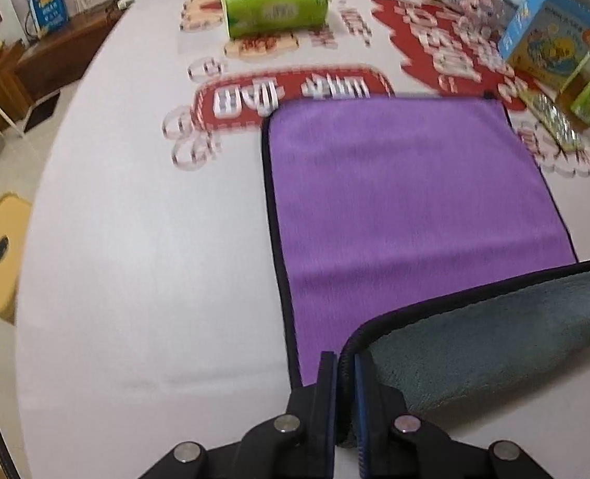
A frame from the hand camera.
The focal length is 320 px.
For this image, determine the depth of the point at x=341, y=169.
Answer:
~0.265 m.
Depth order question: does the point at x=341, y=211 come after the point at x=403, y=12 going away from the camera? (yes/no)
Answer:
No.
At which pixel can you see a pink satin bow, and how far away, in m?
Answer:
No pink satin bow in view.
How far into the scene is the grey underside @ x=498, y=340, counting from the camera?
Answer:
~0.129 m.
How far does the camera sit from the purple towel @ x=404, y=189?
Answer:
~0.257 m.
